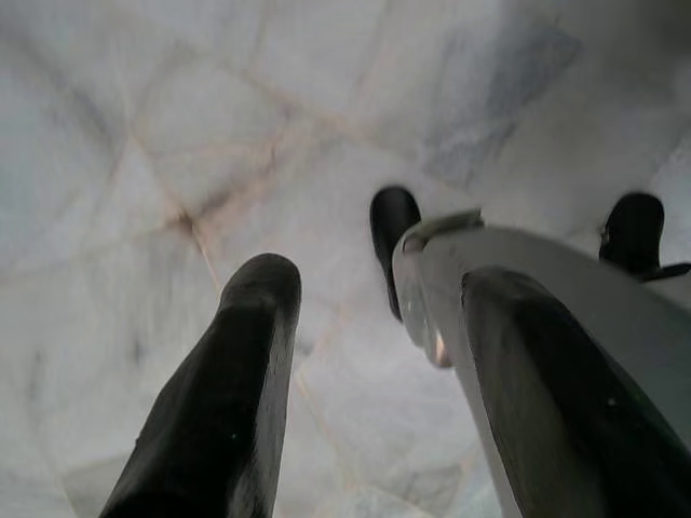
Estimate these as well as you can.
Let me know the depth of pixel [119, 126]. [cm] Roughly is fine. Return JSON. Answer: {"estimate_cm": 60}
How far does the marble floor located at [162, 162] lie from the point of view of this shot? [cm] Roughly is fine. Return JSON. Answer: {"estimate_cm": 61}
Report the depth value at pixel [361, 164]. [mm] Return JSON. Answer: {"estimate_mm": 601}
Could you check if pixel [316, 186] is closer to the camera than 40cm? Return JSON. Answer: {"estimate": false}
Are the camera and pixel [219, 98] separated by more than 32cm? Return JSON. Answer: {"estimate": true}
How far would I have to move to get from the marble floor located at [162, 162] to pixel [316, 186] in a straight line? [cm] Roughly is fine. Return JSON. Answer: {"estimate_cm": 22}
